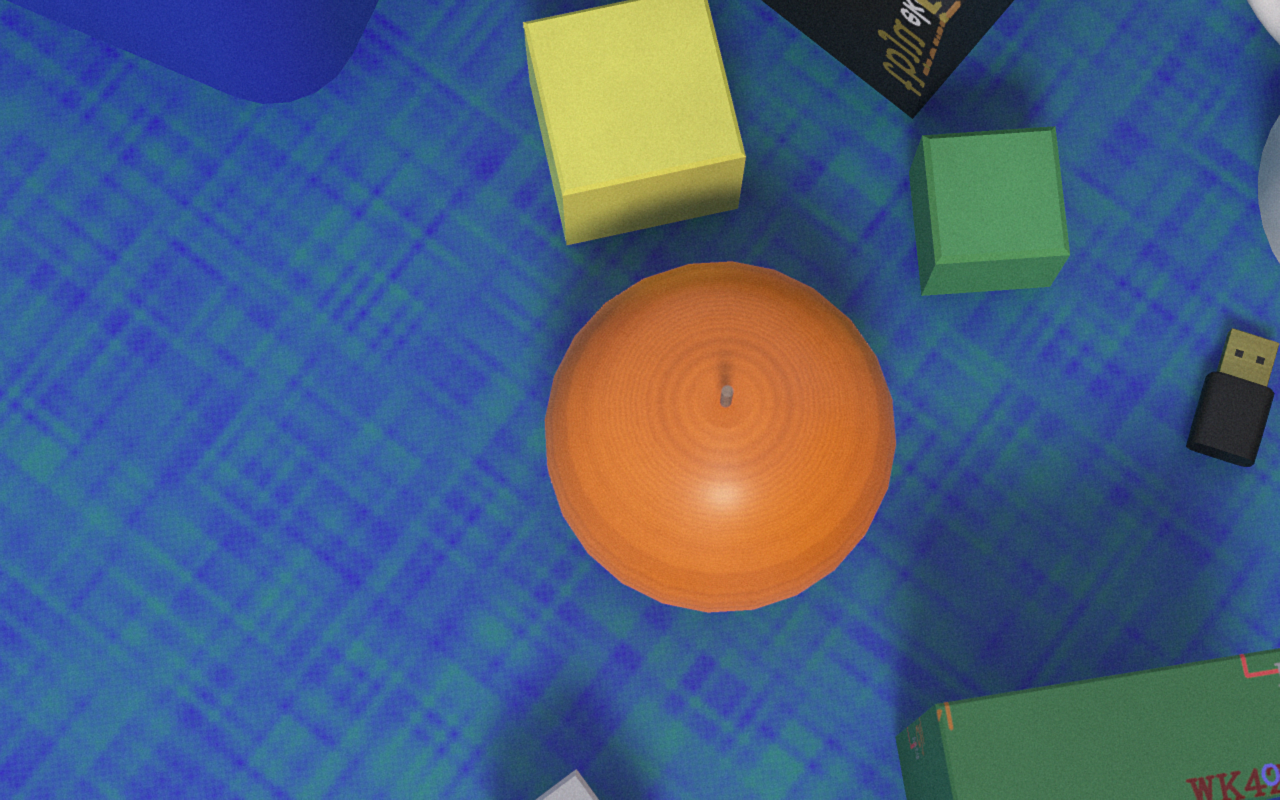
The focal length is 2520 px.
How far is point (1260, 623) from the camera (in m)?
0.599
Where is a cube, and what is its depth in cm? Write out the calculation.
Position in the image: (988, 210)
Edge pixels: (983, 131), (995, 290)
Size in pixels = √((995 - 983)² + (290 - 131)²) = 159 px
True size ≈ 4.0 cm
Depth = focal length · true size / size in pixels = 2520 · 4.0 / 159 = 63.4 cm
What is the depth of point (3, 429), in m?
0.607
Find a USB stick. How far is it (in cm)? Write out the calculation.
Position in the image: (1235, 401)
Edge pixels: (1218, 458), (1254, 335)
Size in pixels = √((1254 - 1218)² + (458 - 335)²) = 128 px
True size ≈ 3.2 cm
Depth = focal length · true size / size in pixels = 2520 · 3.2 / 128 = 63.0 cm
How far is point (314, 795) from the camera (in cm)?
58.9
